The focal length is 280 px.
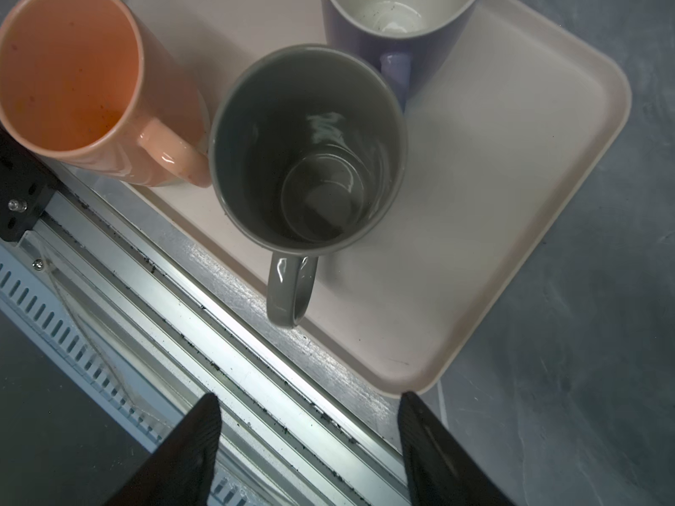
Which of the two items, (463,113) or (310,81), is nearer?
(310,81)

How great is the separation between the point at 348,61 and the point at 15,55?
0.622 ft

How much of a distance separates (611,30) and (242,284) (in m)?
0.326

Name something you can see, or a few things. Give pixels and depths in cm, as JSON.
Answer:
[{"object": "lavender cup", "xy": [395, 45], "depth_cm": 14.1}]

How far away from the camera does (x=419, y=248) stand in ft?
0.734

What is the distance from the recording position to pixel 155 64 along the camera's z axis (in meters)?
0.143

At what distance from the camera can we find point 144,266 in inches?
9.35

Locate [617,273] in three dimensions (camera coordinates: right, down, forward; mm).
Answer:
(198, 13, 225)

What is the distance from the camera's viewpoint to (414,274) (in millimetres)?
224

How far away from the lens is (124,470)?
232 mm

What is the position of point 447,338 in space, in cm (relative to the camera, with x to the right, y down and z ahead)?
(8.0, 5.9, 22.3)

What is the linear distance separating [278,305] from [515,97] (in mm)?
224

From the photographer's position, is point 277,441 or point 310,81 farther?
point 277,441

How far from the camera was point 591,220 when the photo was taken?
22.5 cm

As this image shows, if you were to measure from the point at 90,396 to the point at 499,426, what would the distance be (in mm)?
336

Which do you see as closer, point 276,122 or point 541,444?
point 276,122

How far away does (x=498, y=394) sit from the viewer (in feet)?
0.747

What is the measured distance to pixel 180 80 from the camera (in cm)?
17.1
